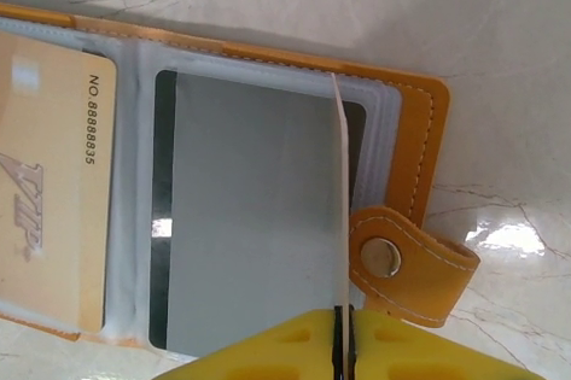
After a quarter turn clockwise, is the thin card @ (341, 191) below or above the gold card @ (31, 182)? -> below
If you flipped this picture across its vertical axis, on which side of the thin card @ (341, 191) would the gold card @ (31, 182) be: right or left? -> right
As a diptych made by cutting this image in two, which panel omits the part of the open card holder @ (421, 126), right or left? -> left
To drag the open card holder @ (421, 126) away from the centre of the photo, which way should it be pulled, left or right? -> right
